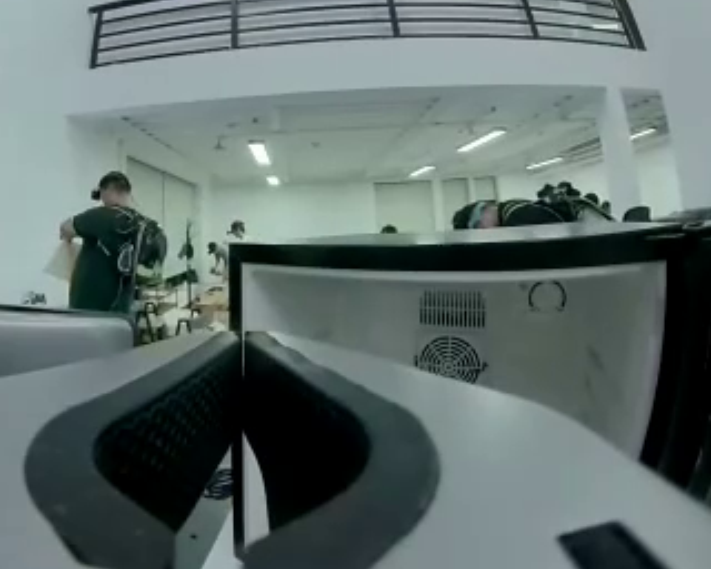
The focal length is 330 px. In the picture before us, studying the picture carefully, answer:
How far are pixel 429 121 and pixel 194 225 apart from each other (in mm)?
3672

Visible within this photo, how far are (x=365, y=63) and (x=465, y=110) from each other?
4.850ft

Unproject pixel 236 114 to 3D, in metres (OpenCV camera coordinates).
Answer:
(-1.118, -1.649, 2.844)

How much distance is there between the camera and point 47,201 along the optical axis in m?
2.011

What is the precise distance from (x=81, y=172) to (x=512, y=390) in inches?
142.31

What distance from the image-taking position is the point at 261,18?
232.3 centimetres

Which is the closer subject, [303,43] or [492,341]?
[492,341]

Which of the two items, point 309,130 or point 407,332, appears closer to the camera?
point 407,332

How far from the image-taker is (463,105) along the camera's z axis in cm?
324.8

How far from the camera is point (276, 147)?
4164 mm

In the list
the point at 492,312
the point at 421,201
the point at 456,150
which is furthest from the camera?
the point at 421,201

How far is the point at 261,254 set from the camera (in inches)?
13.99

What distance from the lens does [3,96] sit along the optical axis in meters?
1.238

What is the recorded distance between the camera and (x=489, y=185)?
5498 mm

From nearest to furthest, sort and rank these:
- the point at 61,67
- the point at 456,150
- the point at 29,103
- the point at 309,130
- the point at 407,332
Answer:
the point at 407,332, the point at 29,103, the point at 61,67, the point at 309,130, the point at 456,150

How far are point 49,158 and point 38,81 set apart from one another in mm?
711

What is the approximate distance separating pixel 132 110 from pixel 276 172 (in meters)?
2.585

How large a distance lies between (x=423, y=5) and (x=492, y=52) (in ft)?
2.589

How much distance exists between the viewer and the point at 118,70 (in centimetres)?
207.6

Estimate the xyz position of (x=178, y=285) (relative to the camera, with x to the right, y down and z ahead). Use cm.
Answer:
(-251.1, 13.3, 450.3)

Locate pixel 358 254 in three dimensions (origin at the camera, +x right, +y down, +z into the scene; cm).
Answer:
(0.3, -2.6, 30.9)

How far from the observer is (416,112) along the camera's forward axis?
3.436m

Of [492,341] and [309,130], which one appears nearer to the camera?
[492,341]
